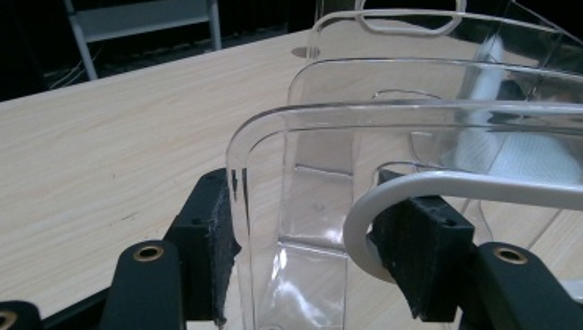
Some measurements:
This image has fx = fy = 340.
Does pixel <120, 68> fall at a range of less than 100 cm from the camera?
no

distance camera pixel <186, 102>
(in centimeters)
37.9 cm, roughly.

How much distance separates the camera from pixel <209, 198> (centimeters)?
About 8.4 cm from the camera.

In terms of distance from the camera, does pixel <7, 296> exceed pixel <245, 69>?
no

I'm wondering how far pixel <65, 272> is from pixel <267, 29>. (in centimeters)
My estimate is 253.8 cm.

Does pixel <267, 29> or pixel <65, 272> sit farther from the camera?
Pixel <267, 29>.

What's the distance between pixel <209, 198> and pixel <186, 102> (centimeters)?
Looks like 32.0 cm.

